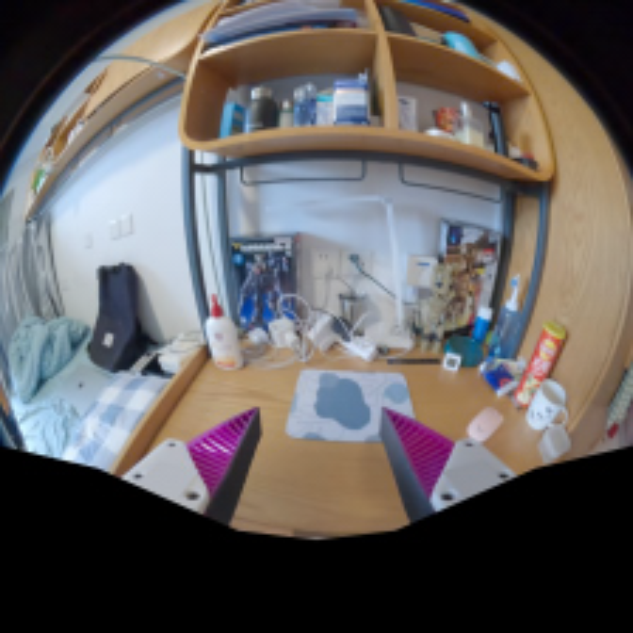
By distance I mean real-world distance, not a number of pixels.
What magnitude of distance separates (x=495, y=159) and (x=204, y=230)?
2.791 feet

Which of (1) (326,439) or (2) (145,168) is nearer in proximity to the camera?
(1) (326,439)

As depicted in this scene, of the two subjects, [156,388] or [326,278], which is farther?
[326,278]

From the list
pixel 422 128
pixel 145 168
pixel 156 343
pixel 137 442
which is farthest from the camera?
pixel 156 343

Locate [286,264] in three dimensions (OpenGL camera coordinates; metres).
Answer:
(-0.085, 0.144, -0.679)

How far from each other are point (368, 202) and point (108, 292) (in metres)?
1.148

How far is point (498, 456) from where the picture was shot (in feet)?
1.060

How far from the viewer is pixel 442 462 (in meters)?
0.083

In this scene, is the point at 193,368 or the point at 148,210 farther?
the point at 148,210

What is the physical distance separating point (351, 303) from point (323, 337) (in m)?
0.125

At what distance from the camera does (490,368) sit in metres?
0.541

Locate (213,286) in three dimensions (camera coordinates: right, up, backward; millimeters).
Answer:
(-361, 101, -806)

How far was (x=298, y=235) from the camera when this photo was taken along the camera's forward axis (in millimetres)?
688

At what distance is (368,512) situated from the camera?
28.6 cm

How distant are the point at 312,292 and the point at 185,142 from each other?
579mm

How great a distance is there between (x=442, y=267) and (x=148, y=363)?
108.5 centimetres

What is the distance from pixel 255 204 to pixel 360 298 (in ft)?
1.401

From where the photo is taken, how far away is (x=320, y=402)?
0.519 metres

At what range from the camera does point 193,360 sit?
23.77 inches

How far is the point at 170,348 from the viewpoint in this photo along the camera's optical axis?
72.4 cm

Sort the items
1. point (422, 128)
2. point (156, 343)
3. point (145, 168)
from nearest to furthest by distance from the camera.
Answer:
point (422, 128) → point (145, 168) → point (156, 343)

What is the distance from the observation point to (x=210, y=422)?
46.6 centimetres

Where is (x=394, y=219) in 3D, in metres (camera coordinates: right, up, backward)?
(0.224, 0.282, -0.658)
